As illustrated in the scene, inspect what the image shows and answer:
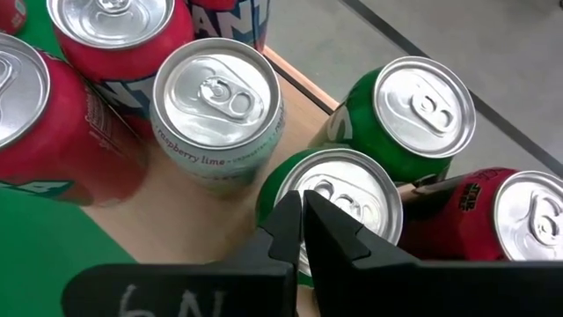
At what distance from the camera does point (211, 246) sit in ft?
0.721

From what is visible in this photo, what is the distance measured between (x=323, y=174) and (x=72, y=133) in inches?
4.35

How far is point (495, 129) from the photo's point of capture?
4.548 ft

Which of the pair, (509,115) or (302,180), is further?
(509,115)

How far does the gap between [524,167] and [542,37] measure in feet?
2.737

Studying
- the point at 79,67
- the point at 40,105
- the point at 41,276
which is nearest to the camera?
the point at 40,105

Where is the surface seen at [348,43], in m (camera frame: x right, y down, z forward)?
(0.336, -0.558, 1.391)

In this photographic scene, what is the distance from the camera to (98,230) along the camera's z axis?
25.2 cm

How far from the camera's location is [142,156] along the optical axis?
213 millimetres

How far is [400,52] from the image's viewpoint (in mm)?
1426

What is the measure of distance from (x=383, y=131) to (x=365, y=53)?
140.2cm

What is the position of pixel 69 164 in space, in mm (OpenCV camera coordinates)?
(-98, 3, 132)

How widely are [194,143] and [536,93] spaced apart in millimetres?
1976

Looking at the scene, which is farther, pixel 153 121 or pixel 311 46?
pixel 311 46

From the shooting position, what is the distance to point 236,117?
121 millimetres

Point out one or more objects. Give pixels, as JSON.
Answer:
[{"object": "green can", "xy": [339, 198]}]

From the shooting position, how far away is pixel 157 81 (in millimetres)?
120

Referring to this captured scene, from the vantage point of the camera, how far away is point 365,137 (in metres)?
0.138
